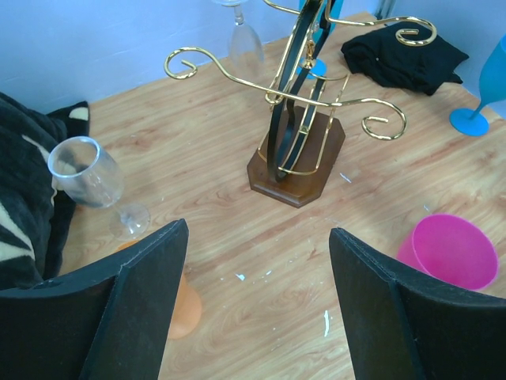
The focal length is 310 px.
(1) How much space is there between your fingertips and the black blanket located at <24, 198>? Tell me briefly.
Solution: The black blanket located at <24, 198> is located 0.366 meters from the end effector's fingertips.
